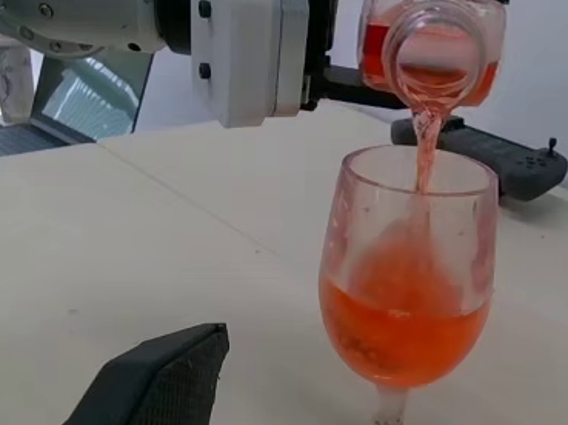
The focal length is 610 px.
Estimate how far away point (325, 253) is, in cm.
23.1
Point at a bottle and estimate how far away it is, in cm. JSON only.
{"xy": [428, 42], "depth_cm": 22.1}
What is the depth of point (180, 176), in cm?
63.9
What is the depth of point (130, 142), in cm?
71.7
